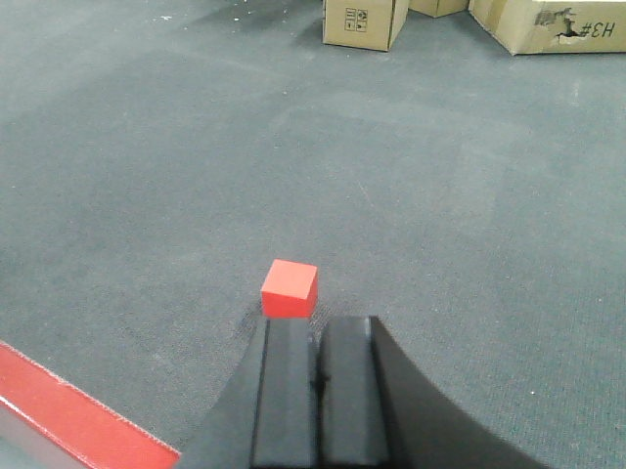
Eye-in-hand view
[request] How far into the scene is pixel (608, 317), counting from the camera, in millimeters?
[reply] 383 millimeters
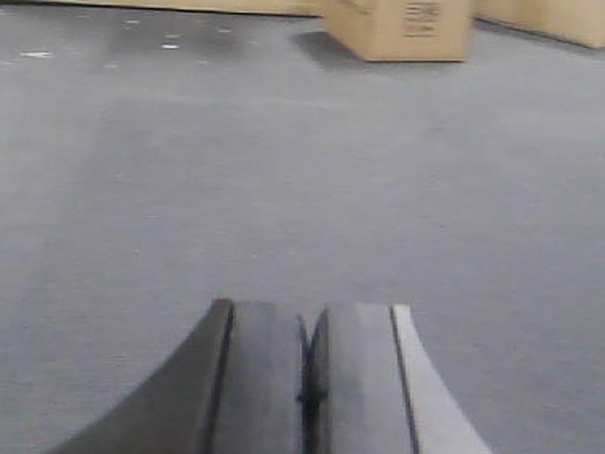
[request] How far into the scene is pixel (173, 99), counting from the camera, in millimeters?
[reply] 658 millimeters
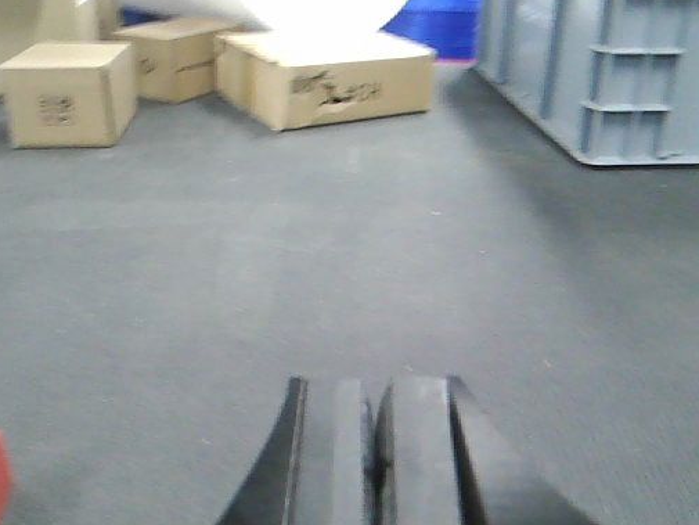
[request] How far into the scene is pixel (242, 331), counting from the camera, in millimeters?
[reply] 484 millimeters
